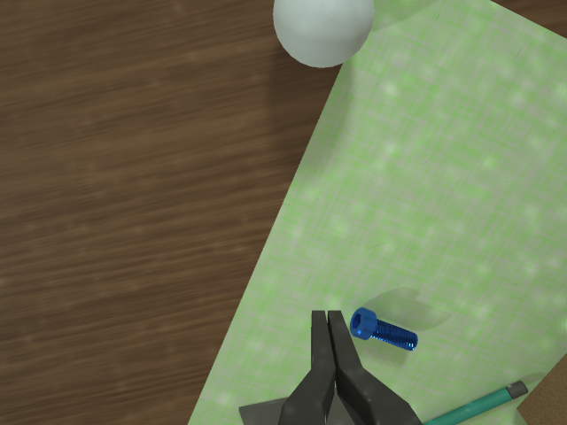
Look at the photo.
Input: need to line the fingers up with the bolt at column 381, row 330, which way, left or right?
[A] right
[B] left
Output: [A]
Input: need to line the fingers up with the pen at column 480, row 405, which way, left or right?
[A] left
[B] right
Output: [B]
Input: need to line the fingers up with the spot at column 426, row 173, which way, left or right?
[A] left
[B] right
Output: [B]
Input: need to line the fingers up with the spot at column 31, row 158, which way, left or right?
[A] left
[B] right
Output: [A]
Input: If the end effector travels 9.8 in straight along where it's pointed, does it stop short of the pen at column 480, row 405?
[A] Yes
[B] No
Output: [B]
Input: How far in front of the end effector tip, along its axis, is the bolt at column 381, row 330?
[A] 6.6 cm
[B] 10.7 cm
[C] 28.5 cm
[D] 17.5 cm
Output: [B]
